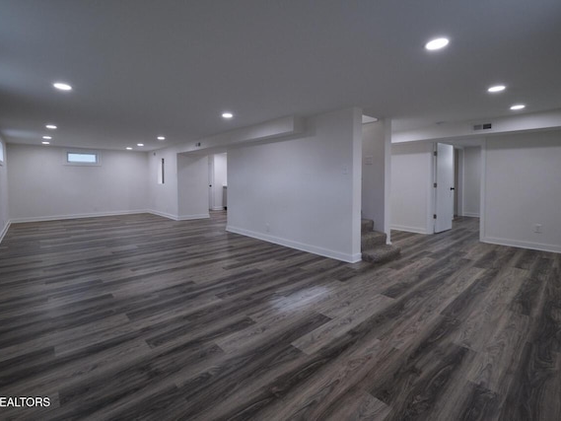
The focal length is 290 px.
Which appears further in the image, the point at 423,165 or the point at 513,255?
the point at 423,165

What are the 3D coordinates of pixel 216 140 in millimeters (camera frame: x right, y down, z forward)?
(-1501, -1634, 6823)

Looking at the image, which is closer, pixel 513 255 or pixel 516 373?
pixel 516 373

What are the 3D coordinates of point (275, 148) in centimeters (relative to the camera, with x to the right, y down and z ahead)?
(-10, -122, 576)

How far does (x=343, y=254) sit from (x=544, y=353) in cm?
261

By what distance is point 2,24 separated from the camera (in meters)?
2.01

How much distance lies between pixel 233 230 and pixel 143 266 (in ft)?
9.73

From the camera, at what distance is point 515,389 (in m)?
1.80

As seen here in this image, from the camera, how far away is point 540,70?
293 centimetres

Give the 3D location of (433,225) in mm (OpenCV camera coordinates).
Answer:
(3494, 339, 6735)

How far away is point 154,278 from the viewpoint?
380 centimetres

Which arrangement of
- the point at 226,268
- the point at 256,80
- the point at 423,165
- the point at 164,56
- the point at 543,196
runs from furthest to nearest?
the point at 423,165
the point at 543,196
the point at 226,268
the point at 256,80
the point at 164,56

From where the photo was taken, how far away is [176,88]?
136 inches

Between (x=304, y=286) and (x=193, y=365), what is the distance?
174cm

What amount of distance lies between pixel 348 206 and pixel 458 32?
105 inches

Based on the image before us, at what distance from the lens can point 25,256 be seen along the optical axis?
4809 mm

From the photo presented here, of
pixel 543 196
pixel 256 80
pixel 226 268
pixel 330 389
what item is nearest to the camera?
pixel 330 389

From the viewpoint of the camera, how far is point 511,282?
3627mm

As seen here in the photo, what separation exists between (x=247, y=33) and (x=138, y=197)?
9930mm

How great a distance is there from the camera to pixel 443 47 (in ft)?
7.92

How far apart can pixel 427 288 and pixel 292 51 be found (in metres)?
2.93

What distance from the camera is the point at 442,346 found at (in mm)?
2250

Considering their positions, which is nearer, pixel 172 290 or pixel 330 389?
pixel 330 389
